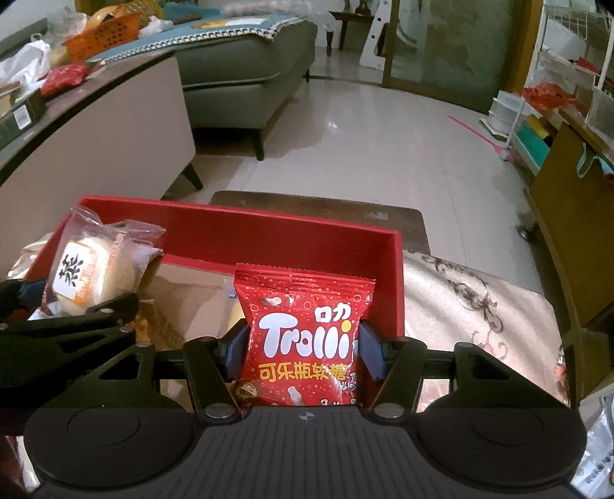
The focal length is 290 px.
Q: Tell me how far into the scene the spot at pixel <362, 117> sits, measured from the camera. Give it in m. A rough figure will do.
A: 1.06
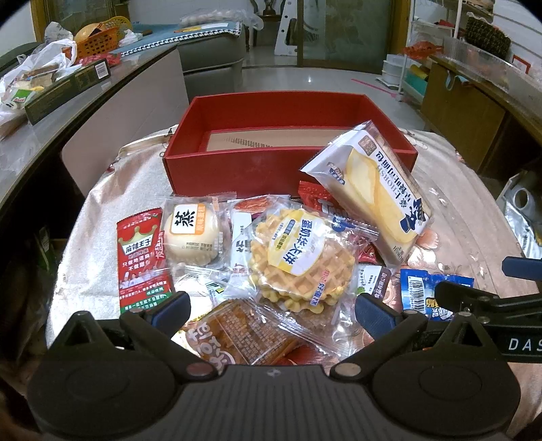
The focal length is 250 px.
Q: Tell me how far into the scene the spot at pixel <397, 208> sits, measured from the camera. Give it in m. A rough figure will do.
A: 0.22
